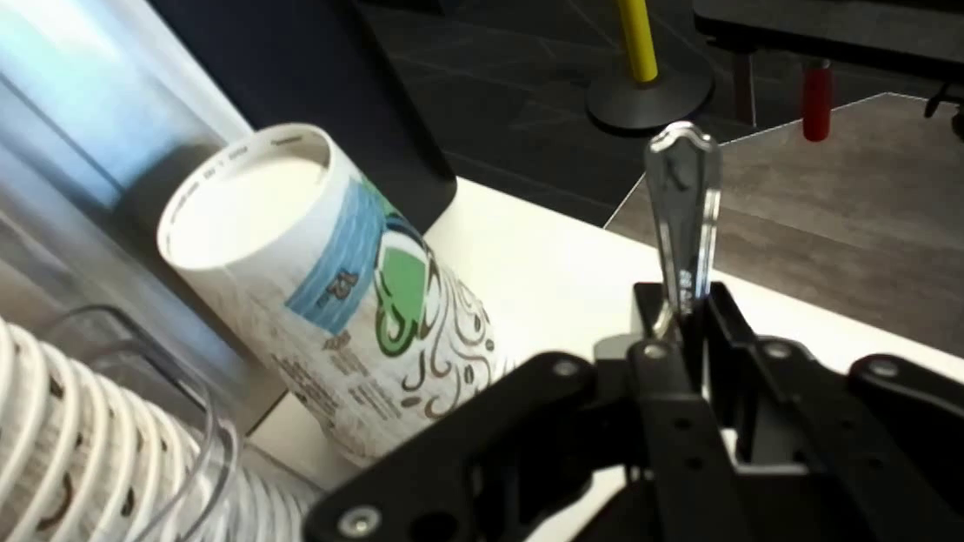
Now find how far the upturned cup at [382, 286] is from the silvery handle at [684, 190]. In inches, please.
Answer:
4.1 inches.
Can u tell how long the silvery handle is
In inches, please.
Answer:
2.0 inches.
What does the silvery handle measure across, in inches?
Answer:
0.6 inches.
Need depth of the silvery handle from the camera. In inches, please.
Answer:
6.3 inches.
